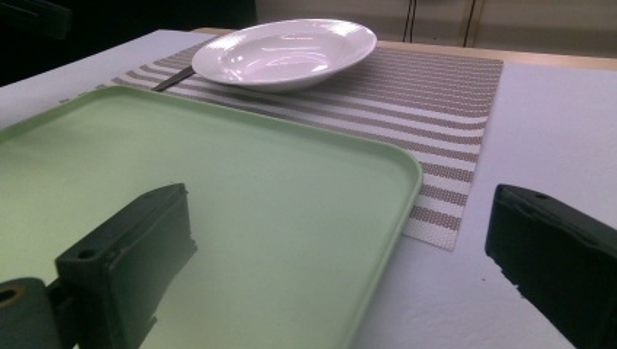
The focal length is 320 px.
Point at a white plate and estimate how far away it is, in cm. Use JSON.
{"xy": [280, 55], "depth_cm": 41.3}
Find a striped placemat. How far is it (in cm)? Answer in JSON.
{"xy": [409, 101], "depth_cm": 30.4}
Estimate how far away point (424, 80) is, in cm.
33.5
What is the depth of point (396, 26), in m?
1.35
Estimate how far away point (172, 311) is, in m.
0.16
